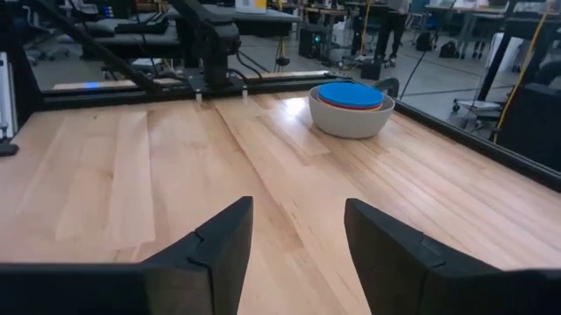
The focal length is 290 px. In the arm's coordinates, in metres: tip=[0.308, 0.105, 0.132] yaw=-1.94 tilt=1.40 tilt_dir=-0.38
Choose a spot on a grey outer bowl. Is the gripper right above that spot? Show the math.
Grey outer bowl: pixel (349, 122)
Going straight down, the gripper lands: below the image
Offset right in the image ~ 0.115 m
Offset up in the image ~ 0.370 m
Image right, in the arm's axes = (cos(yaw), sin(yaw)) = (cos(-1.94), sin(-1.94)) = (-0.361, -0.933)
Image up, in the arm's axes = (-sin(yaw), cos(yaw)) = (0.933, -0.361)
Move = offset right * image right + offset up * image up = 0.115 * (-0.361, -0.933) + 0.370 * (0.933, -0.361) = (0.304, -0.241) m
New position = tip + move = (0.308, 0.105) + (0.304, -0.241) = (0.612, -0.136) m
Distance to move = sqrt(0.304**2 + (-0.241)**2) = 0.388 m
Lined up (within 0.02 m)? 0.388 >= 0.02, so no
